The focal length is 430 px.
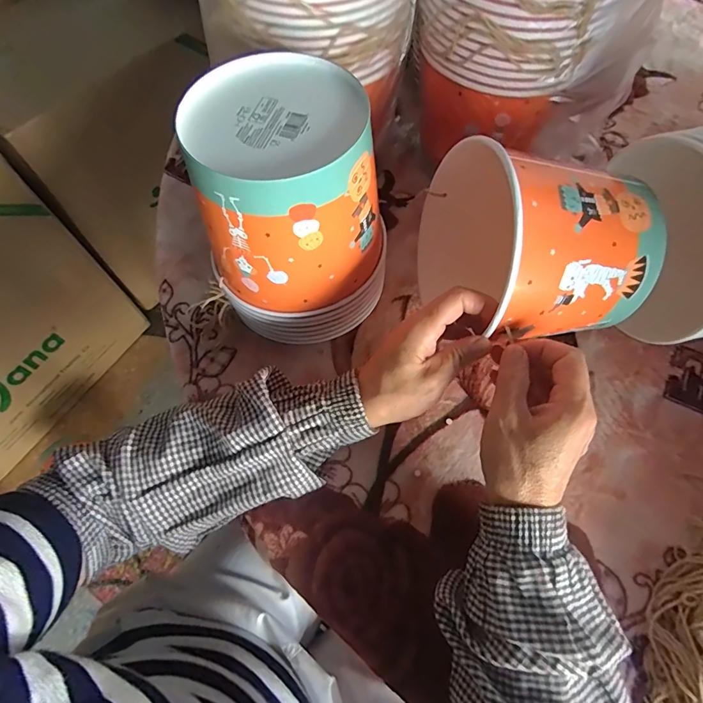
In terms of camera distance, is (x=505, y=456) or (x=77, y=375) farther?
(x=77, y=375)

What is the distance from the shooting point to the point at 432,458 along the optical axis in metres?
0.365

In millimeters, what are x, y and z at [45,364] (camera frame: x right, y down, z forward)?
(-736, 31, 1033)

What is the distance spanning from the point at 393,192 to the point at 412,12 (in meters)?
0.169

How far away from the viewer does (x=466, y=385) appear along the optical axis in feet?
1.283

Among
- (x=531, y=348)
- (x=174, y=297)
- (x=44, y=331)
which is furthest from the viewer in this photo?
(x=44, y=331)

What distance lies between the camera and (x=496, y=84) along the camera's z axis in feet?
1.218

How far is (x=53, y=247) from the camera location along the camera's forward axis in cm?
88.9

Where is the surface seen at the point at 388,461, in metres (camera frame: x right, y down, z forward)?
(0.032, 0.093, 0.364)

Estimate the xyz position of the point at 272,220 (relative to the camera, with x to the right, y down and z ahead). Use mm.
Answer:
(-52, -87, 285)

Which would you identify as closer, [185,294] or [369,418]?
[369,418]

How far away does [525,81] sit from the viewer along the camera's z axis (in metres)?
0.365

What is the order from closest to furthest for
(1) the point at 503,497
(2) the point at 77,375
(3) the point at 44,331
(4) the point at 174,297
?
(1) the point at 503,497 → (4) the point at 174,297 → (3) the point at 44,331 → (2) the point at 77,375

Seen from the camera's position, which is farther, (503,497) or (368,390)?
(368,390)

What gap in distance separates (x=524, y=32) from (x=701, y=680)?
18.42 inches

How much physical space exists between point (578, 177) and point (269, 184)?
0.210 meters

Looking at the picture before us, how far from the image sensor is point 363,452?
369 millimetres

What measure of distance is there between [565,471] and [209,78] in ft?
1.167

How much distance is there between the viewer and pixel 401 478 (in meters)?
0.358

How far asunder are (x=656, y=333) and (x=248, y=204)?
37.6 centimetres

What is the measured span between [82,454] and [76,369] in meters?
0.972

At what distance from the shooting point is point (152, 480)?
0.311 meters

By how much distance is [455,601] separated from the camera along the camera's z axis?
0.287m
